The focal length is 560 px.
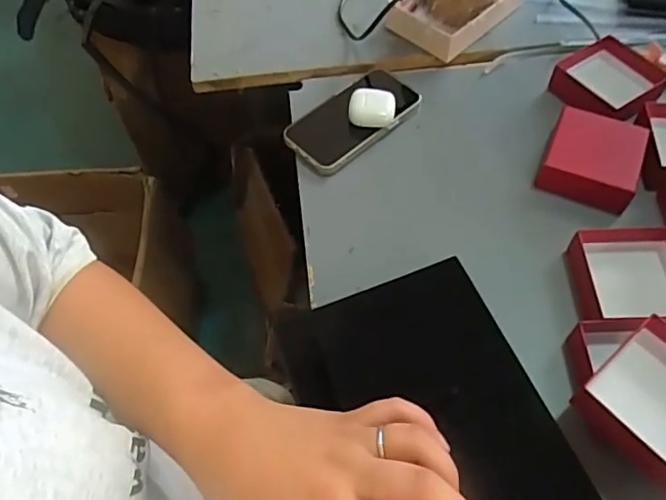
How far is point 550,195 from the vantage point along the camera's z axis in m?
0.552

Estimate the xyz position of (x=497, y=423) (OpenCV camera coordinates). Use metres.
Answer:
(0.119, 0.124, 0.399)

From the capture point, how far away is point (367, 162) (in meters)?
0.595

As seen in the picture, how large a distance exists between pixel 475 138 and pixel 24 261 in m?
0.450

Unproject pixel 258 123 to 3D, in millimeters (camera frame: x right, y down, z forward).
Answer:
(-144, -245, 1094)

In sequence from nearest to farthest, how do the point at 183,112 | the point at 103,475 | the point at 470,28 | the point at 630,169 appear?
the point at 103,475 < the point at 630,169 < the point at 470,28 < the point at 183,112

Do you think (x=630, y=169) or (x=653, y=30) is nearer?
(x=630, y=169)

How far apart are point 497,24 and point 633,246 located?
13.07 inches

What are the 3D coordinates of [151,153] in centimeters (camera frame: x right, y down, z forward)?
(-48.0, -25.7, 151.5)

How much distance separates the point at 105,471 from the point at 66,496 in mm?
25

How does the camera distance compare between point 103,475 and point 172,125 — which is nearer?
point 103,475

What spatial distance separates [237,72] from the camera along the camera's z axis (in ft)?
2.134

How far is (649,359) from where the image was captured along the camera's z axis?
1.390 feet

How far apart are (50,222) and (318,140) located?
27.9 centimetres

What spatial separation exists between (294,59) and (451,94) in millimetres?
196

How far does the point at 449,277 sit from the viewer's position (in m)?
0.465

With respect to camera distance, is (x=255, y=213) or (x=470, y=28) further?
(x=255, y=213)

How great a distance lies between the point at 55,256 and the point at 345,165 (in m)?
0.303

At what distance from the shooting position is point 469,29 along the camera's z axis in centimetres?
64.2

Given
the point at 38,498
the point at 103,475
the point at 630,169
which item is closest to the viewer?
the point at 38,498

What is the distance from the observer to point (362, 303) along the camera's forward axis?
45.8 centimetres

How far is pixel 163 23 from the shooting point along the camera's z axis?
1.073 meters

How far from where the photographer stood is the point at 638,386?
41.5cm
